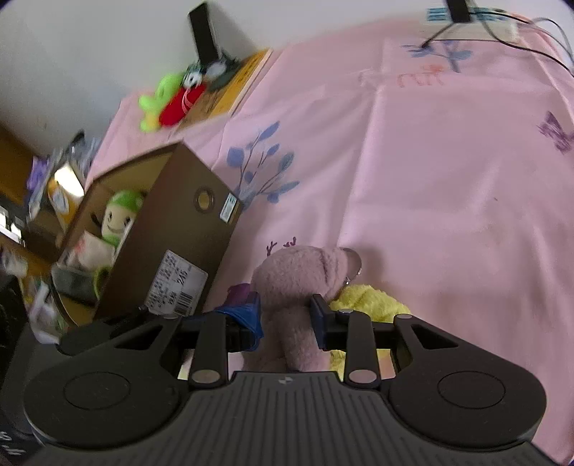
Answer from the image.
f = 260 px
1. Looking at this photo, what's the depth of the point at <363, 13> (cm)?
About 38 cm.
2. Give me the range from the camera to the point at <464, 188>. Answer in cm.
About 19 cm.
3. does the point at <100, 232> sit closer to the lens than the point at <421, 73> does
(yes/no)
No.
